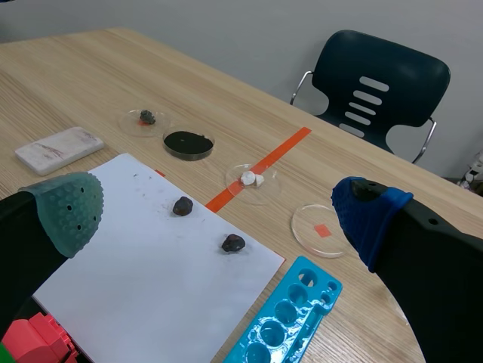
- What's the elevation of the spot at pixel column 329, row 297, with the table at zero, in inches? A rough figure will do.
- Measured up from the table, the spot at pixel column 329, row 297 is at 3 inches.
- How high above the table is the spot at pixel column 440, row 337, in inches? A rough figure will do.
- Relative to the table, the height of the spot at pixel column 440, row 337 is 10 inches.
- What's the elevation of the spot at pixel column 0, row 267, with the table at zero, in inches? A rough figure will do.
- The spot at pixel column 0, row 267 is 10 inches above the table.
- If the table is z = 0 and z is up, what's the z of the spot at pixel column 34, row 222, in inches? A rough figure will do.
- The spot at pixel column 34, row 222 is 10 inches above the table.
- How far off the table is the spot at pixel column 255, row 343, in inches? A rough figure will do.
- Relative to the table, the height of the spot at pixel column 255, row 343 is 3 inches.
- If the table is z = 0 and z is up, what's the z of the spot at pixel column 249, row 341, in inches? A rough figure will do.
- The spot at pixel column 249, row 341 is 3 inches above the table.
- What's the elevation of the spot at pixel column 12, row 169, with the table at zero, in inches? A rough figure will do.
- Measured up from the table, the spot at pixel column 12, row 169 is at 0 inches.
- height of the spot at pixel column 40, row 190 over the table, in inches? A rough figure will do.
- Measured up from the table, the spot at pixel column 40, row 190 is at 10 inches.
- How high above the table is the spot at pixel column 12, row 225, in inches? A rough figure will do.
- Measured up from the table, the spot at pixel column 12, row 225 is at 10 inches.
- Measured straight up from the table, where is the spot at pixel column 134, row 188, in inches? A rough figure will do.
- Relative to the table, the height of the spot at pixel column 134, row 188 is 0 inches.
